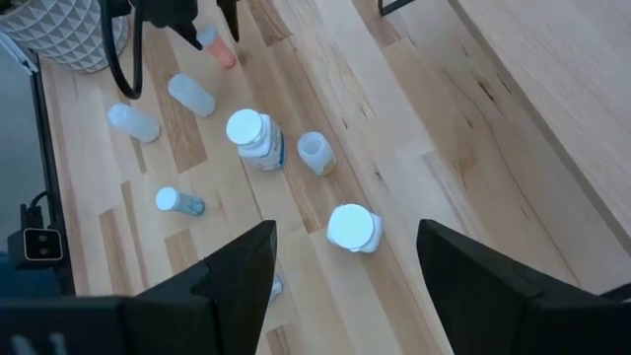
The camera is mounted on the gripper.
Input: In the horizontal range covered by the slim translucent orange bottle located at (213,43) and the cap located at (351,226), is the cap located at (351,226) at the left or right end?
Output: Right
Input: In image coordinates where x increases rightward, what sign, positive or negative, does the horizontal displacement from the slim translucent orange bottle located at (213,43) to the cap located at (351,226) have?
Output: Positive
